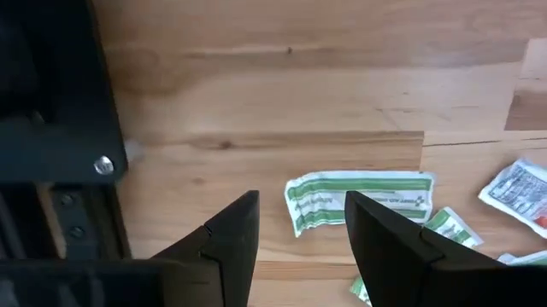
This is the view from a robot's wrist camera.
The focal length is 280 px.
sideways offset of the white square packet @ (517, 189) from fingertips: 0.126 meters right
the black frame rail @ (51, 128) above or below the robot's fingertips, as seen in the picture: above
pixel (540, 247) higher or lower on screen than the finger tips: lower
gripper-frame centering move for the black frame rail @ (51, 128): 0.122 meters left and 0.022 meters up
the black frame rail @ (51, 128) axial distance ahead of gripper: 0.037 meters
